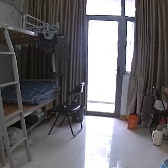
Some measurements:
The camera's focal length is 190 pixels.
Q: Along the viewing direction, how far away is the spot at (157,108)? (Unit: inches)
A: 105.4 inches
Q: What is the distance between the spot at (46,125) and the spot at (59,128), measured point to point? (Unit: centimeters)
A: 25.1 centimeters
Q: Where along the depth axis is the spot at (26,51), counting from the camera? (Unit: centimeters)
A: 366.9 centimeters
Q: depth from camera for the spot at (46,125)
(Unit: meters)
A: 2.962 meters
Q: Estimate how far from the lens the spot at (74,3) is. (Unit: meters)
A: 3.385 meters
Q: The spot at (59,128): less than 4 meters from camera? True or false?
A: True
